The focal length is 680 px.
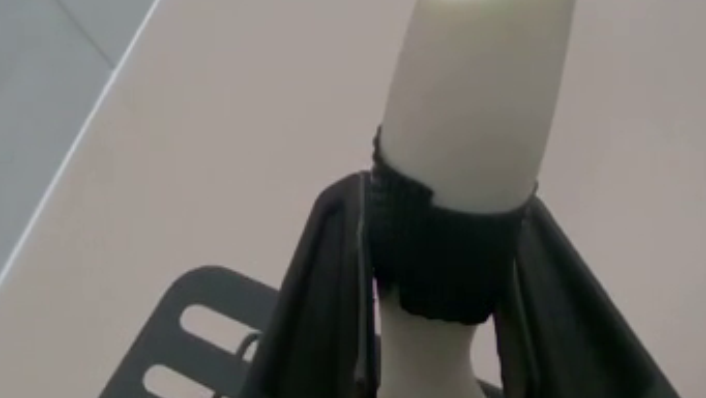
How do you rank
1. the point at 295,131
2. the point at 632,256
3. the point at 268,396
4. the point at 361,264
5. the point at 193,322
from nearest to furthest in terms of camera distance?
the point at 268,396, the point at 361,264, the point at 193,322, the point at 632,256, the point at 295,131

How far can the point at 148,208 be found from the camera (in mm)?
518

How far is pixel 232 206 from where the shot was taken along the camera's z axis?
0.494 metres

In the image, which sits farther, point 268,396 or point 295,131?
point 295,131

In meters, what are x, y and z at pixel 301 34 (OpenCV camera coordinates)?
(-0.044, -0.139, 0.584)

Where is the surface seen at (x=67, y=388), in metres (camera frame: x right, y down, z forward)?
(-0.188, 0.125, 0.446)

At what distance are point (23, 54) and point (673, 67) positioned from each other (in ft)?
1.520

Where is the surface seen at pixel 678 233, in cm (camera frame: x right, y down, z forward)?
(18.6, 2.0, 38.0)

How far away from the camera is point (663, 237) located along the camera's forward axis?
0.380m

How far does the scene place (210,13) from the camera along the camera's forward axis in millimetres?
643

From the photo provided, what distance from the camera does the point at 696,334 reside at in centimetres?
34.4

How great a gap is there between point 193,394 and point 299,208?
0.310 meters

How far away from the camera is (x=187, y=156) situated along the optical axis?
539mm

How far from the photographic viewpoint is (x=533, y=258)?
0.092 meters

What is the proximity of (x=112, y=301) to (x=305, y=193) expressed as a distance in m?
0.154

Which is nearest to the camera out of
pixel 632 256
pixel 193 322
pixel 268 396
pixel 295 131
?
pixel 268 396

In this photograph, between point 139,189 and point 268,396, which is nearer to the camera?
point 268,396

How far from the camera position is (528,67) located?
0.245 ft

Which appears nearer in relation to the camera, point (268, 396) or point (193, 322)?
point (268, 396)

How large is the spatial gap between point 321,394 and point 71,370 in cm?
43.4

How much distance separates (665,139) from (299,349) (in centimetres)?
39.7

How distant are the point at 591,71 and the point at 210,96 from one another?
0.989 ft

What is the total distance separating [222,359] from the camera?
6.48 inches
